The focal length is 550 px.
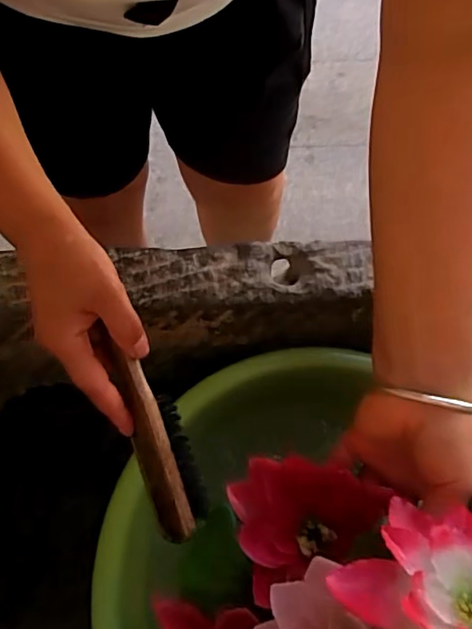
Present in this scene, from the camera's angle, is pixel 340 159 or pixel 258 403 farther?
pixel 340 159

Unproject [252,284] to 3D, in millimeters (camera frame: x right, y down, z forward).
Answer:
(12, -32, 487)

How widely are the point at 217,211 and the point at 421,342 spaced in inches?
17.31

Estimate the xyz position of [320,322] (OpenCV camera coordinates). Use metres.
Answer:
(0.074, 0.001, 0.516)

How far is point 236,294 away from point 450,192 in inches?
8.02

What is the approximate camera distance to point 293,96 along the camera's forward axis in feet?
2.082

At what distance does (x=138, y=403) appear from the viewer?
1.257ft

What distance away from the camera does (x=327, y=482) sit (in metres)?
0.423

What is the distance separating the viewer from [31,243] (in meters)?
0.357

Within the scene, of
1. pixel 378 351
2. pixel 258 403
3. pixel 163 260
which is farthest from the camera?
pixel 258 403

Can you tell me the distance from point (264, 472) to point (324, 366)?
0.155m

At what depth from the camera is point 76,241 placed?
35.6cm

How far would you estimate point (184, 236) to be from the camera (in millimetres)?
1231

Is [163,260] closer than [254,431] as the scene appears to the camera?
Yes

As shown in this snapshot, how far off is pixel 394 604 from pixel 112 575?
0.242m

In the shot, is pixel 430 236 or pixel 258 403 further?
pixel 258 403

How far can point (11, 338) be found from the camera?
499 millimetres

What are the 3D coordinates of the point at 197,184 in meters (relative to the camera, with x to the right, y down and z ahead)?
(-0.056, -0.186, 0.735)

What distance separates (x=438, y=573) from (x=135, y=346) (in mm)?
216

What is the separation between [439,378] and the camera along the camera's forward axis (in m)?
0.356

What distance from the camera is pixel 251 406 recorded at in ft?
1.810

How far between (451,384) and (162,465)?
0.631ft

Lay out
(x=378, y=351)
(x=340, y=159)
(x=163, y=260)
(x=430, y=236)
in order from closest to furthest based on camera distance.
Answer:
(x=430, y=236) → (x=378, y=351) → (x=163, y=260) → (x=340, y=159)
